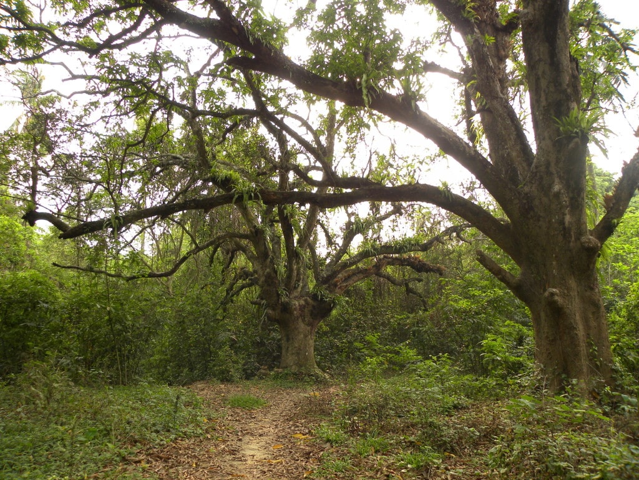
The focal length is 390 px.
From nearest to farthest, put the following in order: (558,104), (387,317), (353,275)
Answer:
(558,104), (353,275), (387,317)

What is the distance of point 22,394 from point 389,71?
6.88 metres

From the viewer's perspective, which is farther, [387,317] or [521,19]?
[387,317]

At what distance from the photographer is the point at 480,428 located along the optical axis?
4457mm

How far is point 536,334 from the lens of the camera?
5672mm

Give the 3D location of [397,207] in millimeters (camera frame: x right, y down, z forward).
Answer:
(1996, -835, 9977)

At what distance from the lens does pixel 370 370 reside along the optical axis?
7996 millimetres

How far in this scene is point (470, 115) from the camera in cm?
783

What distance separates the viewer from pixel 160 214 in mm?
6887

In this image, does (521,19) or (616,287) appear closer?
(521,19)

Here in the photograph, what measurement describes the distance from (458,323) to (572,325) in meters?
5.46

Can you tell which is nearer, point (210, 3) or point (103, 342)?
point (210, 3)

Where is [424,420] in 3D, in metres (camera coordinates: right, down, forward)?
(1.26, 2.18, 4.73)

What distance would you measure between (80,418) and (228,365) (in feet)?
19.4

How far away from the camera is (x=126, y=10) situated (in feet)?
24.1

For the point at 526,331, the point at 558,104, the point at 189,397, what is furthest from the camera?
the point at 526,331

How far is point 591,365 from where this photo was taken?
5035 millimetres

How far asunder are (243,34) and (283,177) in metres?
4.66

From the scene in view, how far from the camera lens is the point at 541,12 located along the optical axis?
5.75 meters

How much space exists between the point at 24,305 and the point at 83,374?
189 centimetres

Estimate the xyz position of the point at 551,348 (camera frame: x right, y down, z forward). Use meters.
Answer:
(3.16, 1.47, 5.32)

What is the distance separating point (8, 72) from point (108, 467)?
8.80 meters

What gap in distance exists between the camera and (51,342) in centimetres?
733
